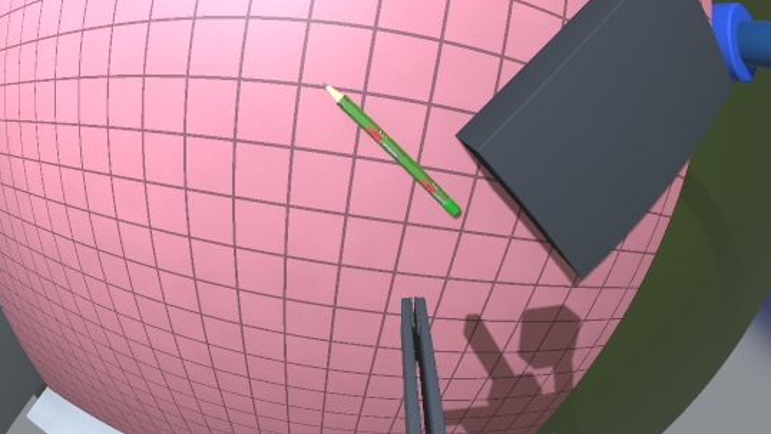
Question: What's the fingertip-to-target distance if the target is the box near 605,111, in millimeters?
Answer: ~161 millimeters

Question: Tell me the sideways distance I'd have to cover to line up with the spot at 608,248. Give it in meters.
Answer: Right 0.15 meters

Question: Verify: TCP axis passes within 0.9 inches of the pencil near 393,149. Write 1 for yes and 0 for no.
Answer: 0

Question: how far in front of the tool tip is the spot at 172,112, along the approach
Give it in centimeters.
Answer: ~11 centimeters

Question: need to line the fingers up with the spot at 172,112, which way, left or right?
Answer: Left

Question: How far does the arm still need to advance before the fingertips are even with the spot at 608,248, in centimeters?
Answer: ~7 centimeters

